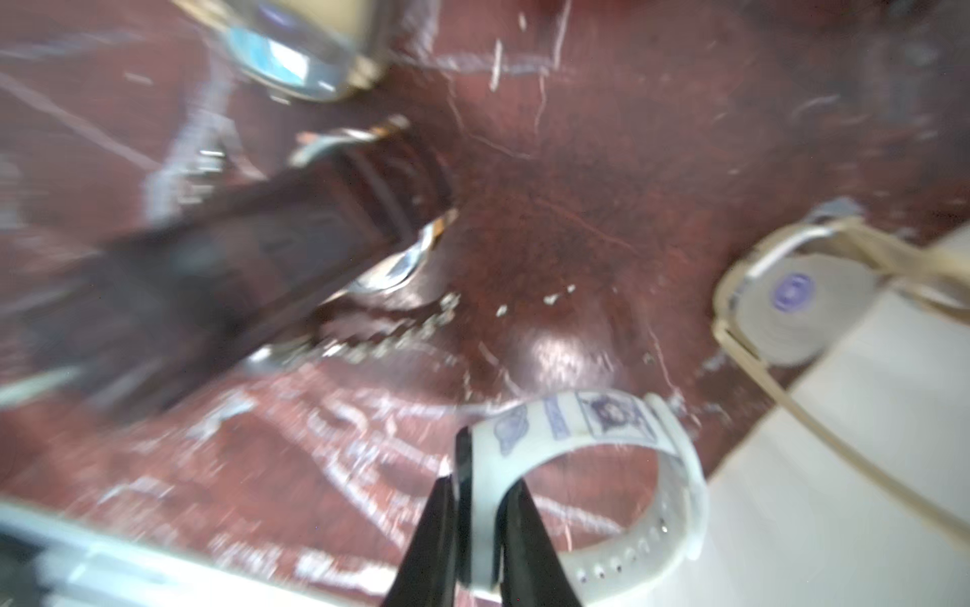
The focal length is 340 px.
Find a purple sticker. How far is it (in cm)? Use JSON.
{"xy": [796, 287], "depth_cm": 9.0}
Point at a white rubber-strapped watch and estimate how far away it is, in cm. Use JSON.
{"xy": [564, 422], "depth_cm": 7.9}
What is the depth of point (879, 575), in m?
0.067
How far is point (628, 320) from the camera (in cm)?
10.4
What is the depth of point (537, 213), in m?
0.095
